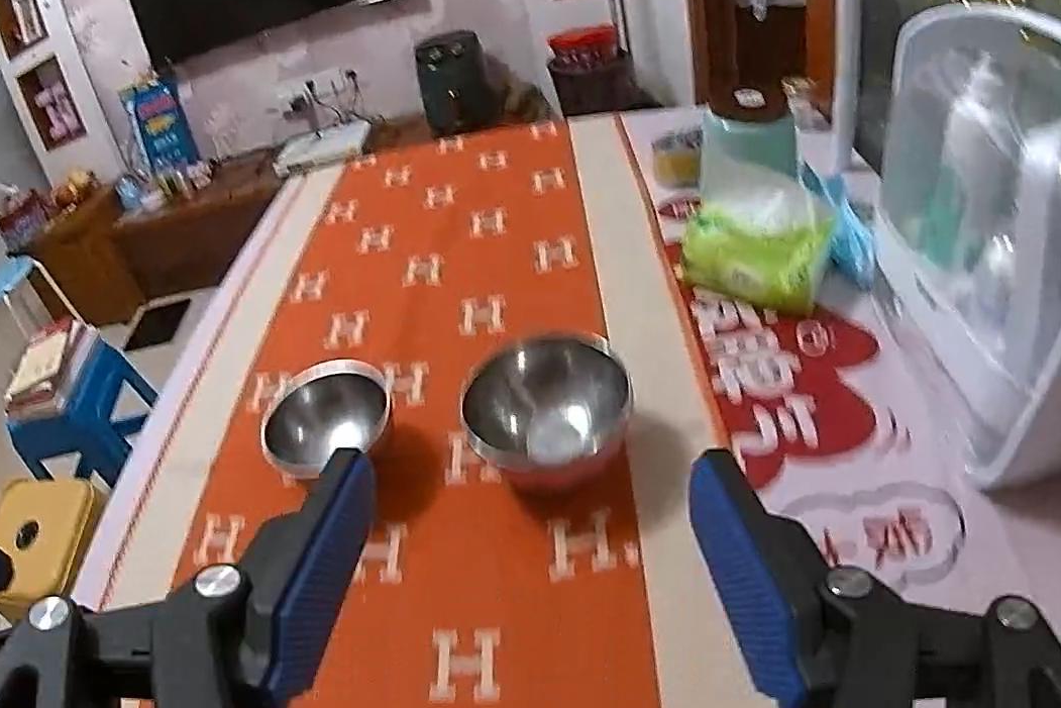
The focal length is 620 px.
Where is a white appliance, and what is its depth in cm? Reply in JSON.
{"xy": [1053, 191], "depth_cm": 24.3}
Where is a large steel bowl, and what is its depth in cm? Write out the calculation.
Pixel: (548, 405)
Edge pixels: (461, 412), (630, 412)
Size in pixels = 630 - 461 = 169 px
True size ~ 11.8 cm
Distance from the camera = focal length * true size / size in pixels = 620 * 11.8 / 169 = 43.3 cm
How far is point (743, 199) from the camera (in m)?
0.55
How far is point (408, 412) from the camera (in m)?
0.52
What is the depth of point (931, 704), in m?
0.25
